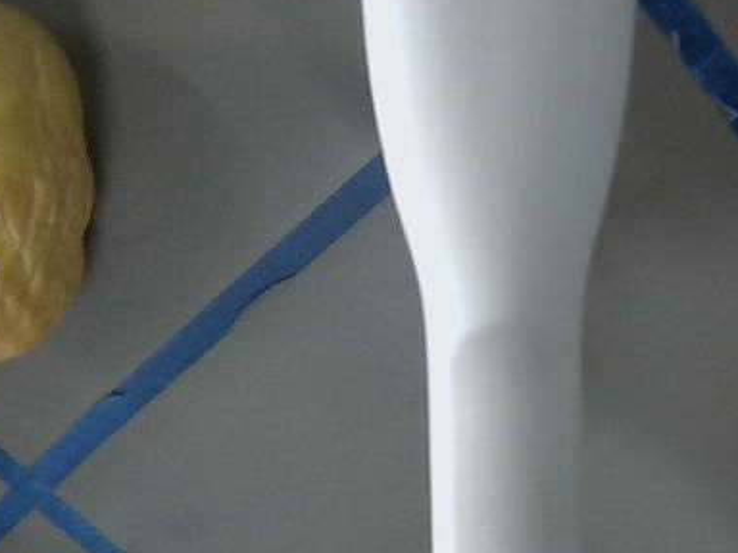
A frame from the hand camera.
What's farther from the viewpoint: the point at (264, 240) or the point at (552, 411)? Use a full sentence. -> Of the pair the point at (264, 240) and the point at (552, 411), the one farther out is the point at (264, 240).
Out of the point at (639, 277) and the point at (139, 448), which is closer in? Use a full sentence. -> Of the point at (639, 277) and the point at (139, 448), the lower depth value goes to the point at (639, 277).
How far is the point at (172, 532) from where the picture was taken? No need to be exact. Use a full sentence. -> The distance between the lens and the point at (172, 532) is 0.29 metres.
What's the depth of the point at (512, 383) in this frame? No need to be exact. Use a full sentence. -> The point at (512, 383) appears at a camera distance of 0.12 metres.
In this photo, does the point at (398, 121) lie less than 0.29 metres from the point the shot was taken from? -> yep
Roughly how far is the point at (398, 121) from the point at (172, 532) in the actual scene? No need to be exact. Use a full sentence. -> Taking depth into account, the point at (398, 121) and the point at (172, 532) are 0.21 metres apart.
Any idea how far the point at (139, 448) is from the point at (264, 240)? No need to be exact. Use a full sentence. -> The Euclidean distance from the point at (139, 448) to the point at (264, 240) measures 0.08 metres.
